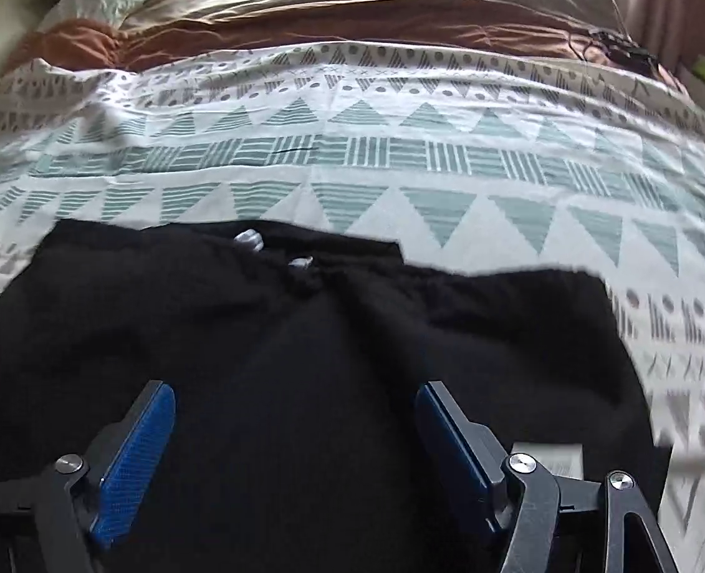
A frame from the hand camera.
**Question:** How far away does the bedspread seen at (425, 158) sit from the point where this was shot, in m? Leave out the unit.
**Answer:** 0.442

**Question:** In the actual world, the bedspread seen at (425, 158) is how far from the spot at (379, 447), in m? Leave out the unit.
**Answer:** 0.341

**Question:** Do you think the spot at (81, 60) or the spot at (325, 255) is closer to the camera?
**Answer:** spot at (325, 255)

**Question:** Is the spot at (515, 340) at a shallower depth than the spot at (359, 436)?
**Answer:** No.

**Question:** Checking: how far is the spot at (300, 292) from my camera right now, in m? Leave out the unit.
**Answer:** 0.293

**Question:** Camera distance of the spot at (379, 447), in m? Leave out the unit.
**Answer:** 0.217

